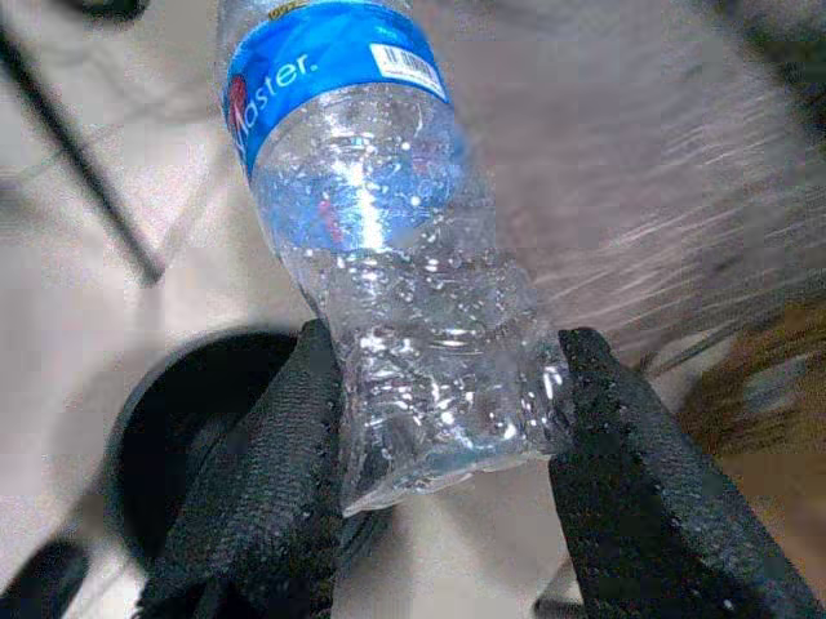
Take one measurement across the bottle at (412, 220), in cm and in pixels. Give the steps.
Physical size ~ 4.4 cm
Edge pixels: (281, 260), (489, 197)
Apparent size = sqrt((489 - 281)**2 + (260 - 197)**2) = 217 px
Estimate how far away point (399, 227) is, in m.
0.093
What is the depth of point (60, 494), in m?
0.607
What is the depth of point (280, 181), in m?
0.100
